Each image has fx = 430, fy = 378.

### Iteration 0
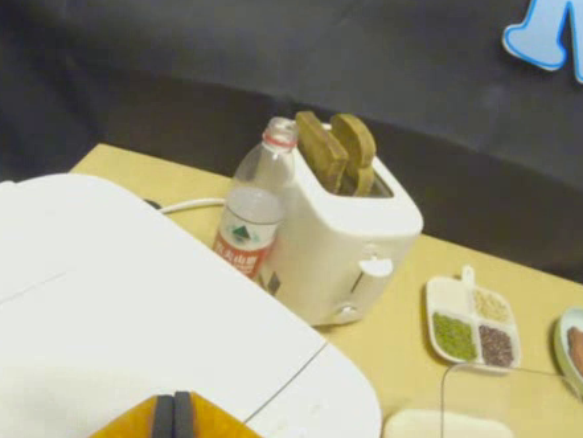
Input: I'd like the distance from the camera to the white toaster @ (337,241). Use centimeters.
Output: It's roughly 43.5 cm from the lens.

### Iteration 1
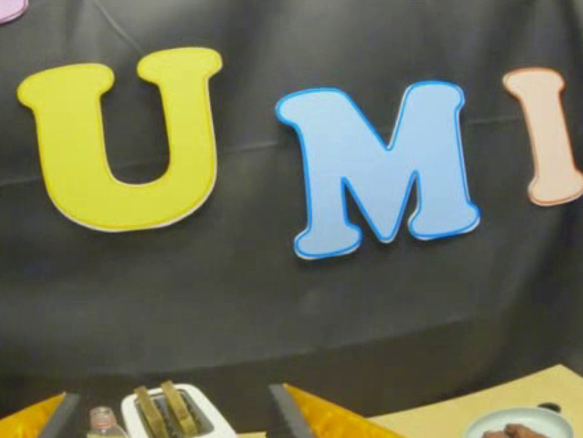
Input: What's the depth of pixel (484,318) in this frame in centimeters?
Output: Close to 79.8 cm.
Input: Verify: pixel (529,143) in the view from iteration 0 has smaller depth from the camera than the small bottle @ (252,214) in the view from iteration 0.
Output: No
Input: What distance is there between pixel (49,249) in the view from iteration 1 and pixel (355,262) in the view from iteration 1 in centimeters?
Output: 54.1 cm
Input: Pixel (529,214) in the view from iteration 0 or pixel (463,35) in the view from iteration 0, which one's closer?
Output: Pixel (463,35) in the view from iteration 0 is closer to the camera.
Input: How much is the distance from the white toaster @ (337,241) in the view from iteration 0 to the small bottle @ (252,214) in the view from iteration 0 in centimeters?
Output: I'd say 10.2 cm.
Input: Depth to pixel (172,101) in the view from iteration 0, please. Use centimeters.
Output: 62.9 cm.
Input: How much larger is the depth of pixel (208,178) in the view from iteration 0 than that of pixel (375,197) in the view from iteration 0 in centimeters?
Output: 22.1 cm behind.
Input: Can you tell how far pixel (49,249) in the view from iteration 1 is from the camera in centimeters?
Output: The camera is 64.6 cm from pixel (49,249) in the view from iteration 1.
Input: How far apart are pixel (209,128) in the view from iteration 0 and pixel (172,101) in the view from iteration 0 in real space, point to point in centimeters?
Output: It's about 7.9 cm.
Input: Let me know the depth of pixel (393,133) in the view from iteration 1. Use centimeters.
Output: About 73.3 cm from the camera.
